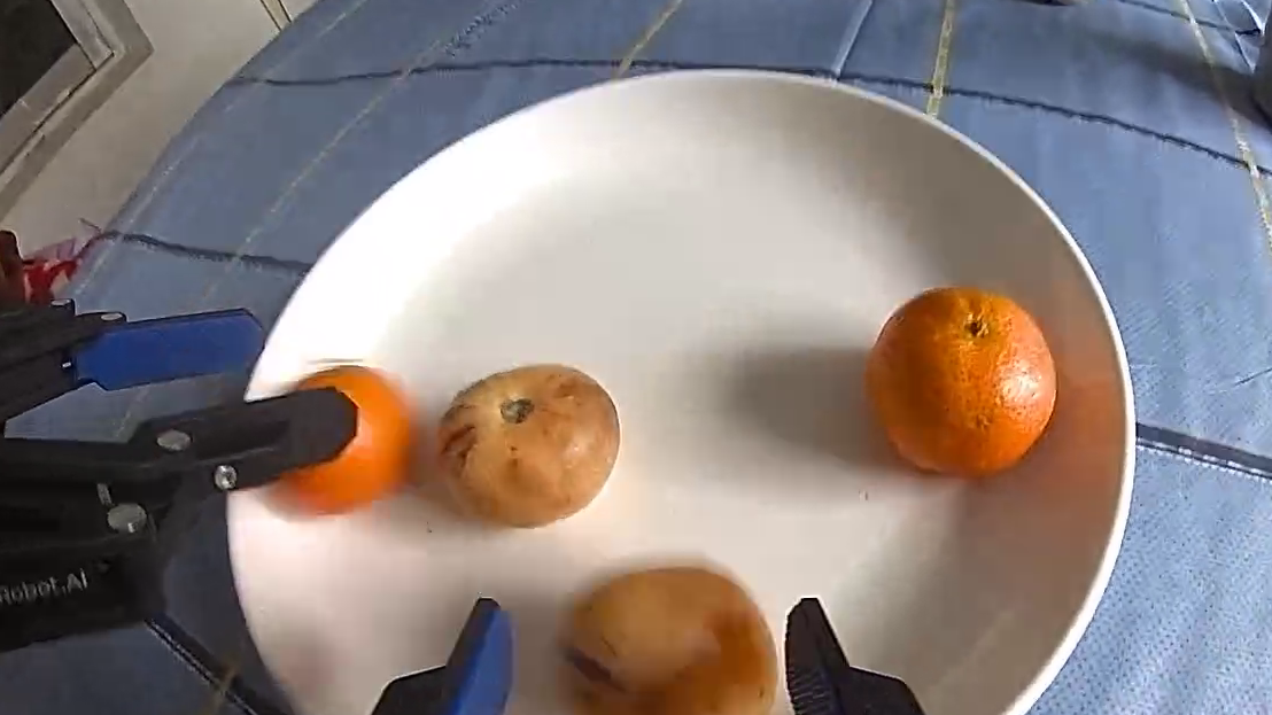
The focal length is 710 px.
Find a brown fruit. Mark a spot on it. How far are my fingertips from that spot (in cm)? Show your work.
Where the fingertips would meet: at (658, 633), depth ≈ 12.9 cm
Brown fruit: at (529, 445), depth ≈ 16.6 cm
Forward = object depth - fingertip depth = 16.6 - 12.9 = 3.7 cm
Right of the fingertips ≈ -3.0 cm
Down from the fingertips ≈ -3.5 cm
Distance = √(forward² + right² + down²) = √(3.7² + (-3.0)² + (-3.5)²) = 5.9 cm
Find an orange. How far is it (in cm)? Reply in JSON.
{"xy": [963, 367], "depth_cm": 14.6}
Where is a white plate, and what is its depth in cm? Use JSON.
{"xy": [714, 243], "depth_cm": 23.2}
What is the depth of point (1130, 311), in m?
0.195
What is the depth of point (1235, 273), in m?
0.192
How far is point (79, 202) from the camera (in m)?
0.906
